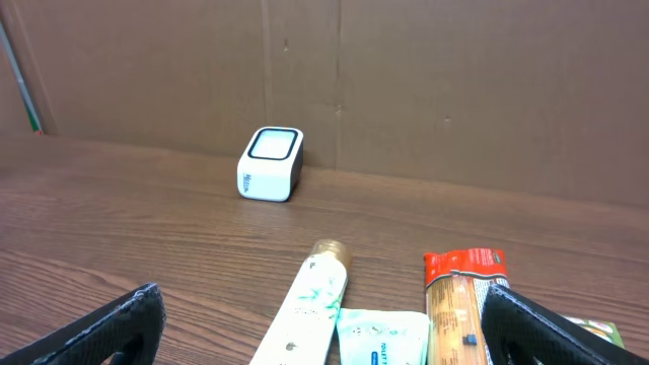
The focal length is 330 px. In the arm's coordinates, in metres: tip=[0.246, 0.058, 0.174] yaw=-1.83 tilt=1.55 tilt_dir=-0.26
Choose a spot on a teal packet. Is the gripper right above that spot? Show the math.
Teal packet: pixel (381, 336)
Where the gripper would land: below the image
Error right in the image ≈ 0.051 m
Error up in the image ≈ 0.117 m
Image right, in the arm's axes = (cos(yaw), sin(yaw)) = (cos(-1.83), sin(-1.83)) = (-0.256, -0.967)
Image up, in the arm's axes = (-sin(yaw), cos(yaw)) = (0.967, -0.256)
Move = error right × image right + error up × image up = 0.051 × (-0.256, -0.967) + 0.117 × (0.967, -0.256) = (0.100, -0.079) m
New position = tip + move = (0.246, 0.058) + (0.100, -0.079) = (0.346, -0.021) m
Distance to move = √(0.100² + (-0.079)²) = 0.127 m
Lined up (within 0.02 m)? 0.127 ≥ 0.02, so no
